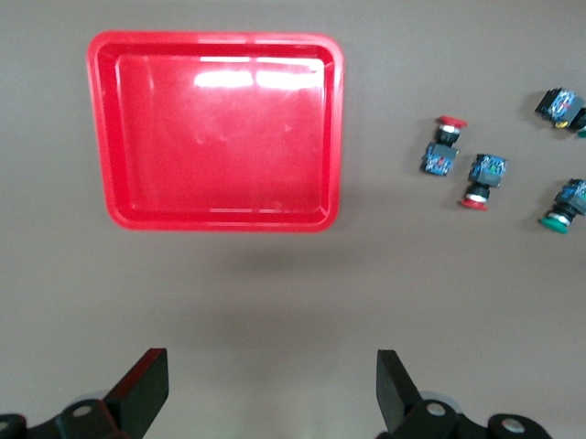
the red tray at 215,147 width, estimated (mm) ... 329
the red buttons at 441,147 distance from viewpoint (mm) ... 485
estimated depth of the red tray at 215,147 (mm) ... 507
